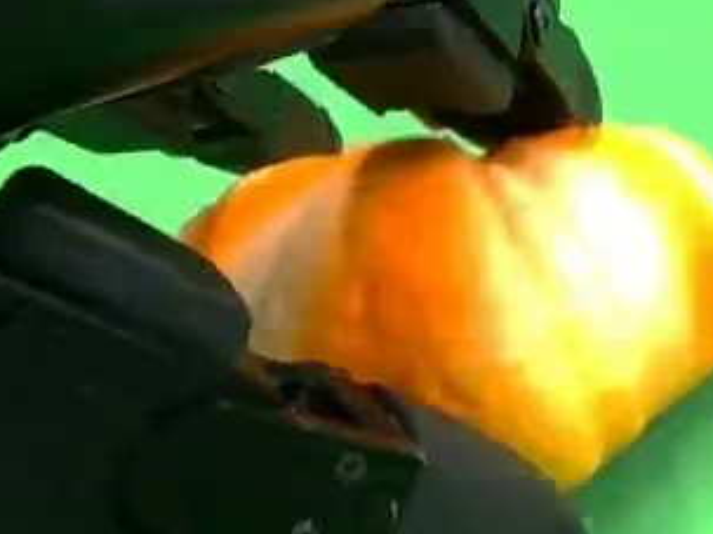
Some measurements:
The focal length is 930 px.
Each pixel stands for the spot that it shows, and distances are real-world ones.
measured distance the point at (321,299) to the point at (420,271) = 1.5cm
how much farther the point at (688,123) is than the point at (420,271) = 11.7cm
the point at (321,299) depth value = 13.3cm
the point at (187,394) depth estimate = 8.6cm
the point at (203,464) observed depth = 8.7cm
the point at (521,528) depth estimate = 10.3cm
